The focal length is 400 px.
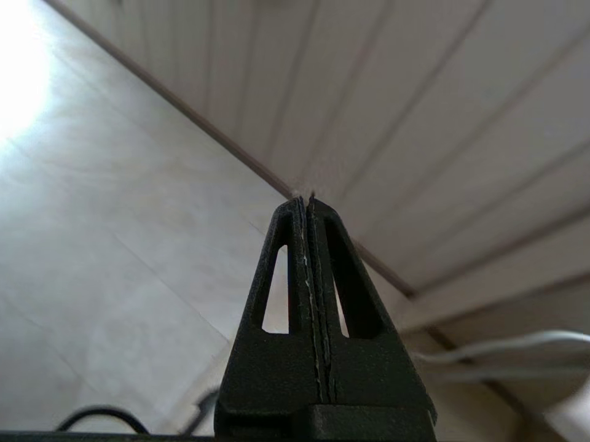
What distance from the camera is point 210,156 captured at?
4.446ft

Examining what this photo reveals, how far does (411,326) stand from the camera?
104.9 cm

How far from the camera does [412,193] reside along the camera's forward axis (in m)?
0.976

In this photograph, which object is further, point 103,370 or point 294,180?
point 294,180

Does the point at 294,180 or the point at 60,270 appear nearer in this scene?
the point at 60,270

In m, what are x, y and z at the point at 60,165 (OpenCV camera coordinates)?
(-0.757, -0.180, 1.235)

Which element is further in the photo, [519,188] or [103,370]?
[103,370]

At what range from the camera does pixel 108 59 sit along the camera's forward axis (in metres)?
1.486

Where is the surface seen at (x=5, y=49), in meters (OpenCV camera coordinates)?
(-1.097, -0.652, 1.439)

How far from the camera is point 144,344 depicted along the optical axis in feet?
3.399

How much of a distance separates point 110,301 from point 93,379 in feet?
0.665

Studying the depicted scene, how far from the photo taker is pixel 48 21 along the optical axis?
5.066 feet

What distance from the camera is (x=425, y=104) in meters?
0.788

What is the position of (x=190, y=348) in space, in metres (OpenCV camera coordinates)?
(-0.283, 0.345, 1.055)

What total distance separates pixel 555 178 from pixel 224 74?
87.7 cm

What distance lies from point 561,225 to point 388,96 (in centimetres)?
40.8

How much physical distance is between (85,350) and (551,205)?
110.5 cm

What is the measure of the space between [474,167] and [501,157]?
59 millimetres

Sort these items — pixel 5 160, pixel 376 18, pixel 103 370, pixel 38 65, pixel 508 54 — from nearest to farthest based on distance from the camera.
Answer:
pixel 508 54 → pixel 376 18 → pixel 103 370 → pixel 5 160 → pixel 38 65

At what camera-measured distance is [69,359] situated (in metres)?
0.982

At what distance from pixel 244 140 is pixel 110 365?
79.7cm

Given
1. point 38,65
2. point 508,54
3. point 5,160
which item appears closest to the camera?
point 508,54

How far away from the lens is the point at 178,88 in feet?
4.636
